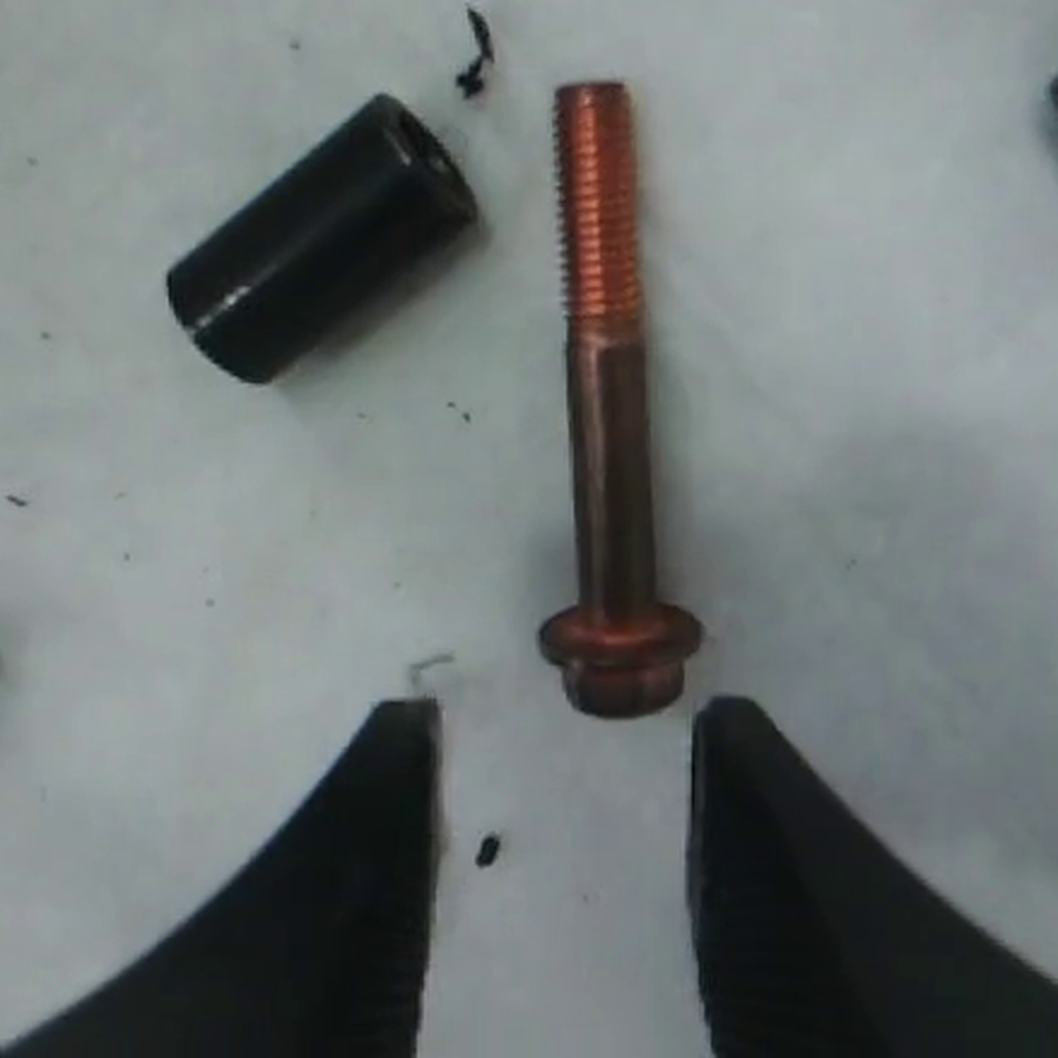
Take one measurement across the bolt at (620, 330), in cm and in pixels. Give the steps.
Physical span ≈ 8.3 cm
Edge pixels: (620, 83), (620, 716)
Span in the image = 716 − 83 = 633 px
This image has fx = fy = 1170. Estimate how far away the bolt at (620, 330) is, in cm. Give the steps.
Distance = focal length × physical span ÷ span in the image = 1170 × 8.3 ÷ 633 = 15.3 cm
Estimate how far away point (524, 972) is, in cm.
19.2
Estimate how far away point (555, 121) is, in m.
0.147
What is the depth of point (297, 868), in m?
0.079
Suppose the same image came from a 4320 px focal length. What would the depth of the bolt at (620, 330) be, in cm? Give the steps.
Distance = focal length × physical span ÷ span in the image = 4320 × 8.3 ÷ 633 = 56.6 cm
